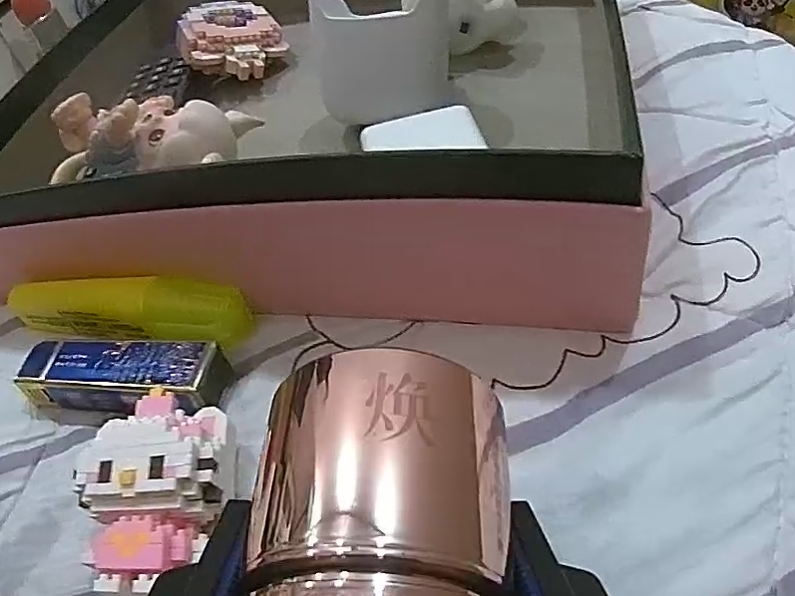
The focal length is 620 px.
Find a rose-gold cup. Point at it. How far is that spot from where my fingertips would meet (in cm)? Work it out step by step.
Where the fingertips would meet: at (378, 533), depth ≈ 12.9 cm
Rose-gold cup: at (376, 537), depth ≈ 8.6 cm
Forward = object depth - fingertip depth = 8.6 - 12.9 = -4.3 cm
Right of the fingertips ≈ -0.1 cm
Down from the fingertips ≈ -1.2 cm
Distance = √(forward² + right² + down²) = √((-4.3)² + (-0.1)² + (-1.2)²) = 4.5 cm
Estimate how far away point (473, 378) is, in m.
0.107
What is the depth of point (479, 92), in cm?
23.9
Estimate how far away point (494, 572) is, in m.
0.090
